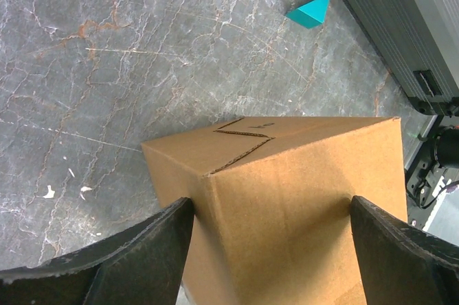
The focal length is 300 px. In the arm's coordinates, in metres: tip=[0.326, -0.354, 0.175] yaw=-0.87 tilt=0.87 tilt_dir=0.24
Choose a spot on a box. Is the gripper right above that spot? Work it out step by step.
Box: pixel (270, 173)
Going straight down, the gripper lands at: (270, 202)
Gap right in the image: about -0.011 m
Gap up in the image: about 0.020 m
Image right, in the arm's axes = (cos(yaw), sin(yaw)) = (cos(-0.87), sin(-0.87)) = (0.645, -0.764)
Image up, in the arm's axes = (-sin(yaw), cos(yaw)) = (0.764, 0.645)
Move = gap right * image right + gap up * image up = -0.011 * (0.645, -0.764) + 0.020 * (0.764, 0.645) = (0.008, 0.021) m
Goal = tip + move = (0.326, -0.354) + (0.008, 0.021) = (0.334, -0.333) m
Length of the move = sqrt(0.008^2 + 0.021^2) = 0.022 m
Lined up (within 0.02 m)? 0.022 >= 0.02, so no
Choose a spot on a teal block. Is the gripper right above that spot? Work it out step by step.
Teal block: pixel (308, 15)
Going straight down, the gripper lands at: (270, 202)
Gap right in the image: about 0.121 m
Gap up in the image: about 0.156 m
Image right, in the arm's axes = (cos(yaw), sin(yaw)) = (cos(-0.87), sin(-0.87)) = (0.645, -0.764)
Image up, in the arm's axes = (-sin(yaw), cos(yaw)) = (0.764, 0.645)
Move = gap right * image right + gap up * image up = 0.121 * (0.645, -0.764) + 0.156 * (0.764, 0.645) = (0.197, 0.008) m
Goal = tip + move = (0.326, -0.354) + (0.197, 0.008) = (0.523, -0.346) m
Length of the move = sqrt(0.197^2 + 0.008^2) = 0.197 m
Lined up (within 0.02 m)? 0.197 >= 0.02, so no
